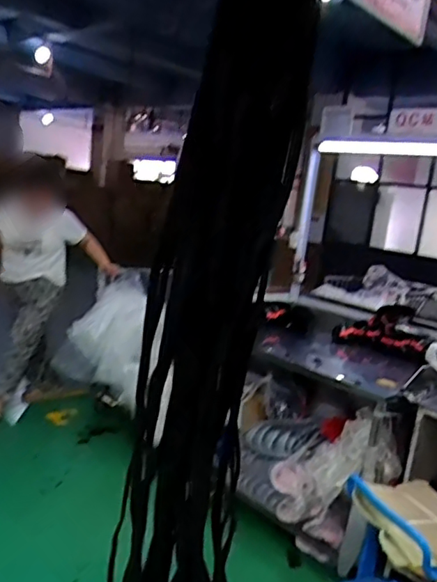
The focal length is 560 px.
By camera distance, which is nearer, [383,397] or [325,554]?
[383,397]

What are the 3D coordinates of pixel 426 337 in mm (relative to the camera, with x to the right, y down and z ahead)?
(924, 208, 2363)

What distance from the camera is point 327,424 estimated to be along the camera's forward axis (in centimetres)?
236.9

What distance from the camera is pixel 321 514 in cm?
227.8

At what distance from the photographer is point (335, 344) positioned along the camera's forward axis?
269.4cm

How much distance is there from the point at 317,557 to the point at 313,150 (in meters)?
1.925

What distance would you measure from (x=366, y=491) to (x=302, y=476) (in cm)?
90.6

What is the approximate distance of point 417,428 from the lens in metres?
2.006

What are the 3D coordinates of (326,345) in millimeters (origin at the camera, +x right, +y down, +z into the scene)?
(571, 292, 2850)

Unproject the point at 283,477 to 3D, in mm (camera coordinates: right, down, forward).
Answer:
(290, 832, 2383)

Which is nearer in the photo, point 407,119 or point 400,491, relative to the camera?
point 400,491

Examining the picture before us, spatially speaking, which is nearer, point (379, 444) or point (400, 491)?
point (400, 491)

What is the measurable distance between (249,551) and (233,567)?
0.103 meters

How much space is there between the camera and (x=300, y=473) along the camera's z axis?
240.5cm

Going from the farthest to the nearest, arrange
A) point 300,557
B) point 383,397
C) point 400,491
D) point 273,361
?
point 273,361
point 300,557
point 383,397
point 400,491

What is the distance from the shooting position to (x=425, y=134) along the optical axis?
222.3cm

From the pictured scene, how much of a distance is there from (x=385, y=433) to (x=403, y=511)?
52.2 cm

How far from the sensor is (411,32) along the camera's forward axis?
2.311 m

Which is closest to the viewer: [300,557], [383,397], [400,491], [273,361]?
[400,491]

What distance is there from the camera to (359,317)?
265.3 cm

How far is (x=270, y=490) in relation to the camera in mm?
2353

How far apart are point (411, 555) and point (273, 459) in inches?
42.41

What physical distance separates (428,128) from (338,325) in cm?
98.9
